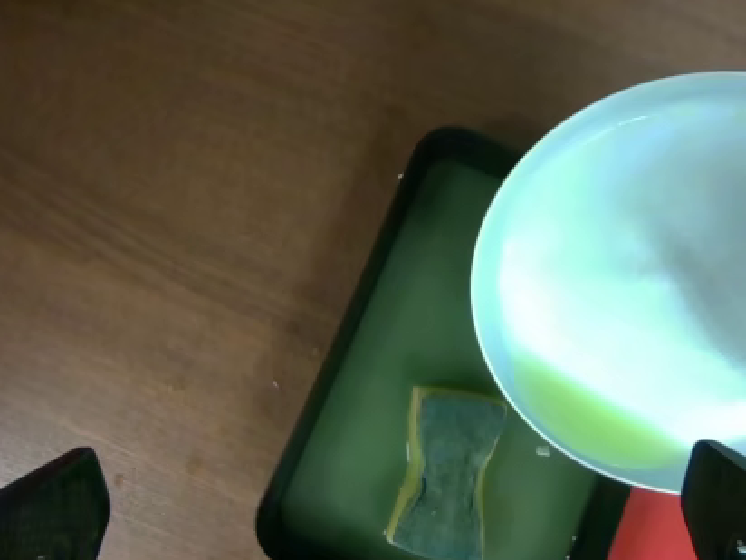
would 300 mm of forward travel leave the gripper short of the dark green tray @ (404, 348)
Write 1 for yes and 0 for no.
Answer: 0
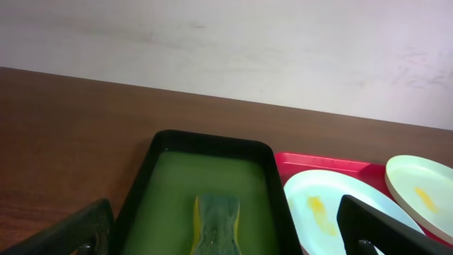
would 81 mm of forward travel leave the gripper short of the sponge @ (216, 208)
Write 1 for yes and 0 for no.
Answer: 1
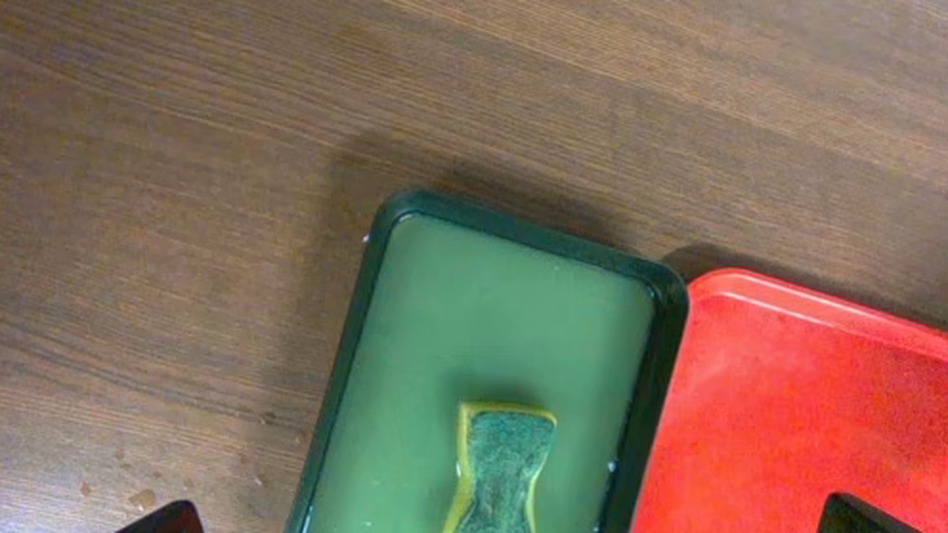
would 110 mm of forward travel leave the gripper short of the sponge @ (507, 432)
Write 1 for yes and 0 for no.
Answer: 1
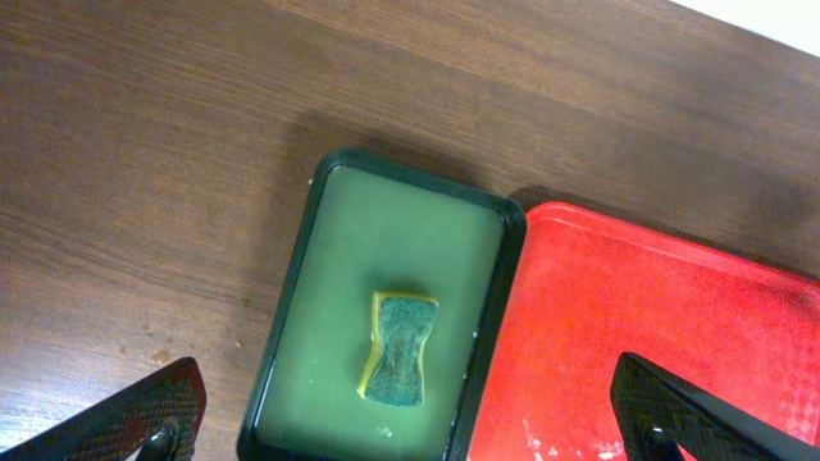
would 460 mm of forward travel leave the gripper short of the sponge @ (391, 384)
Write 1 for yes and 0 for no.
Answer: 0
